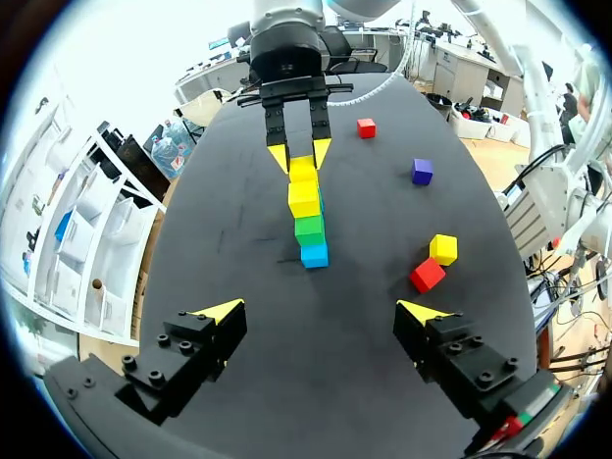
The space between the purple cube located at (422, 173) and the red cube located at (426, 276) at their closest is 14.2 cm.
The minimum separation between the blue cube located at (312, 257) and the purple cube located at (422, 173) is 18.0 cm.
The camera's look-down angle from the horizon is 59°.
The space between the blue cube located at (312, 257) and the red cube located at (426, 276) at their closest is 10.4 cm.
